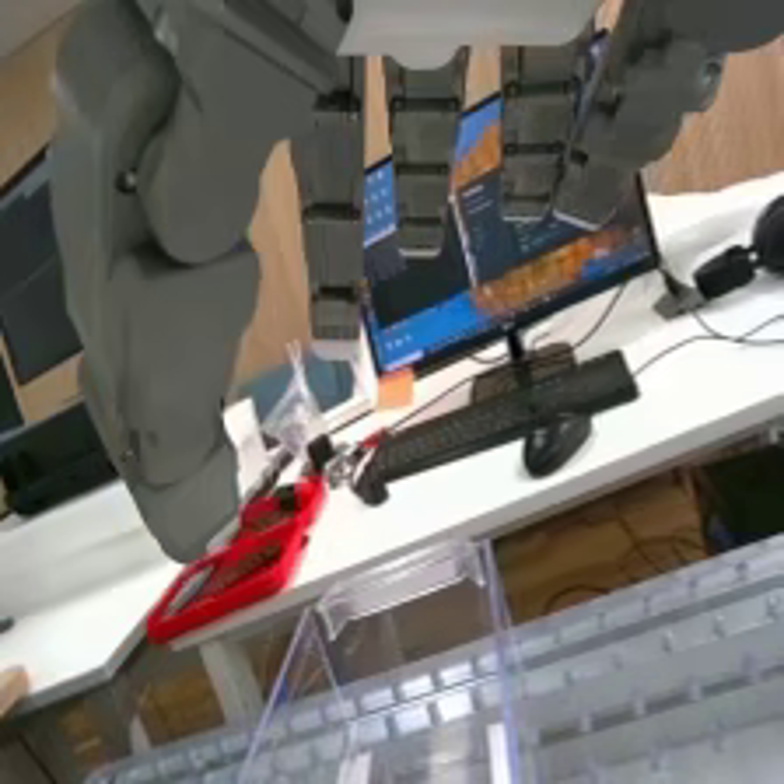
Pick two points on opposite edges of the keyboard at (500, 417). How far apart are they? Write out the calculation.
True size ≈ 41.9 cm
Edge pixels: (377, 459), (629, 375)
Size in pixels = √((629 − 377)² + (459 − 375)²) = 266 px
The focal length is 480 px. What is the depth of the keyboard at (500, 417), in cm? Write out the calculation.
Depth = focal length × true size / size in pixels = 480 × 41.9 / 266 = 75.6 cm
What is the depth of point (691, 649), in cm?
22.8
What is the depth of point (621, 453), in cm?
55.3
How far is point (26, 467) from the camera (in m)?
0.989
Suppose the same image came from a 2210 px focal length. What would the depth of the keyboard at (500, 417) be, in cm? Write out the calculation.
Depth = focal length × true size / size in pixels = 2210 × 41.9 / 266 = 348.1 cm
